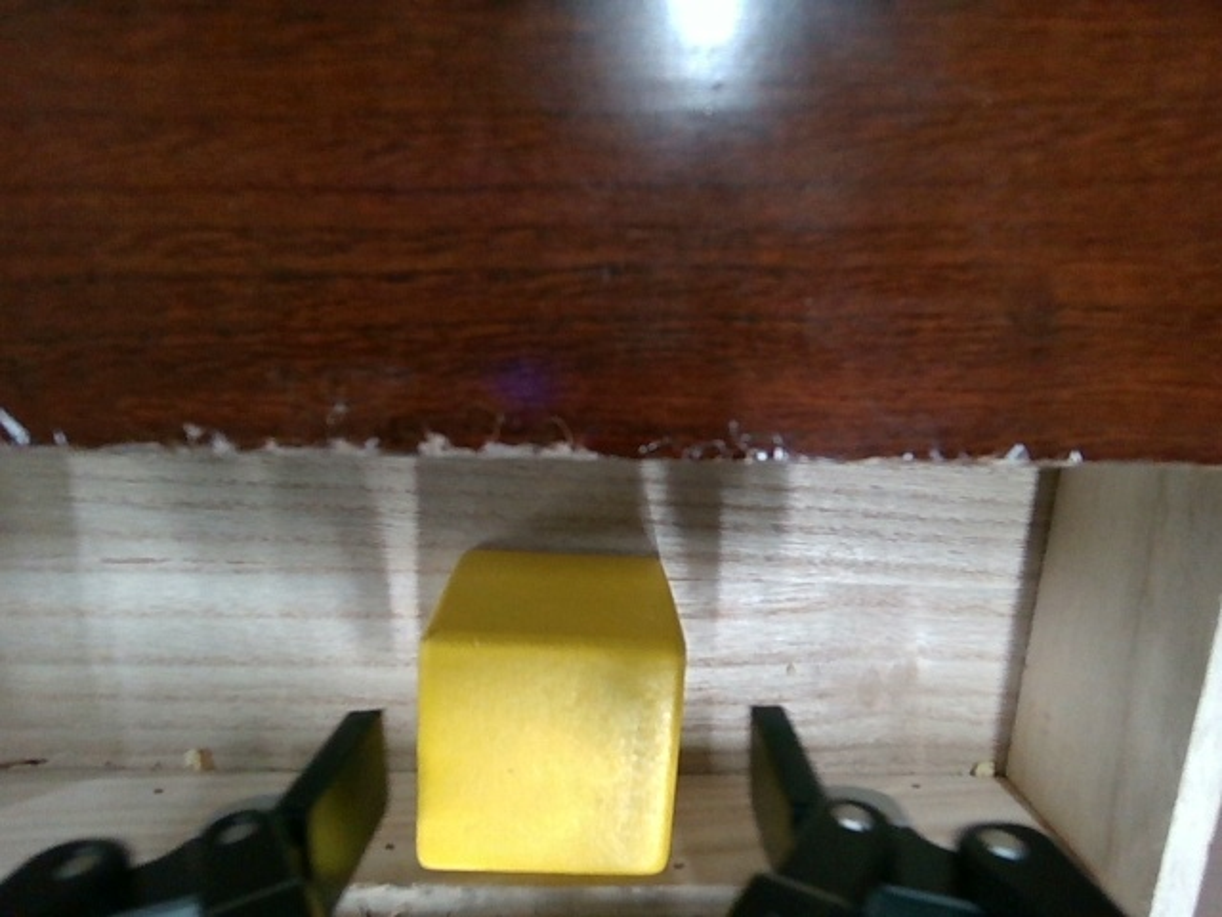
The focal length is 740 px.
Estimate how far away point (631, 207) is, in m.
0.08
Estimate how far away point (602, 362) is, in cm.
8.7
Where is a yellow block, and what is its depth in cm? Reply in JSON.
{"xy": [548, 650], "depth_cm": 13.6}
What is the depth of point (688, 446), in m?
0.09
